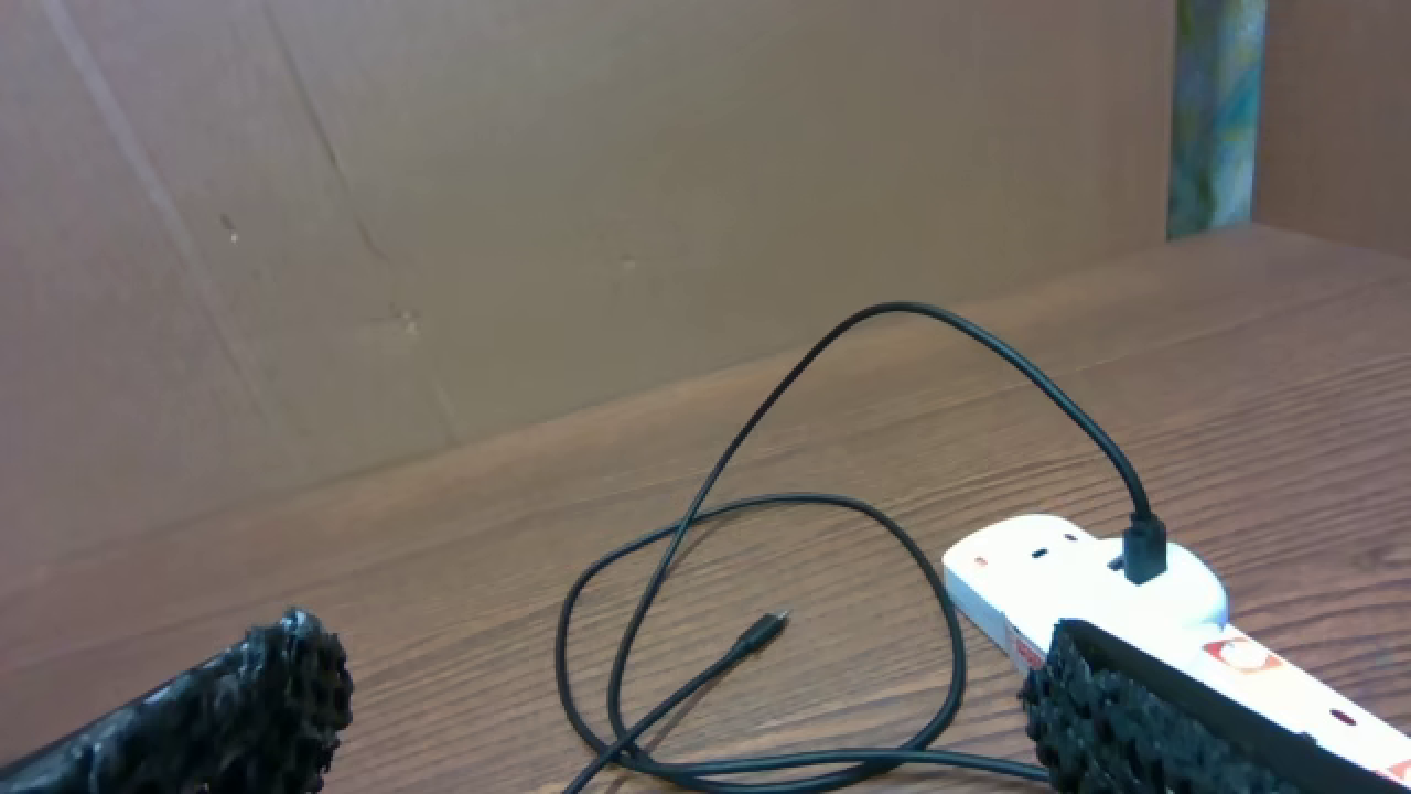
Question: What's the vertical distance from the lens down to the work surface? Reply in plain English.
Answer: It's 25.5 cm up.

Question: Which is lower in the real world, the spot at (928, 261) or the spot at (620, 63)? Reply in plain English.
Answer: It's the spot at (928, 261).

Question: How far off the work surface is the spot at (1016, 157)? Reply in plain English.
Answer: Its height is 10.7 cm.

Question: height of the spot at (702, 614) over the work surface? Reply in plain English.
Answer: It's 0.0 cm up.

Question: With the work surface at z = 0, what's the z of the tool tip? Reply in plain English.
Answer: The tips are 18.5 cm up.

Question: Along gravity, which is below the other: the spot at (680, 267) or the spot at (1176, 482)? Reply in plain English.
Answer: It's the spot at (1176, 482).

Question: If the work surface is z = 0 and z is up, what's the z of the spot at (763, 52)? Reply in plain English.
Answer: It's 24.1 cm up.

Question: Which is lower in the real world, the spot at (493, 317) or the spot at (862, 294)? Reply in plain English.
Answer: It's the spot at (862, 294).

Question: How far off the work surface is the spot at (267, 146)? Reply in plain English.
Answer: Its height is 28.2 cm.

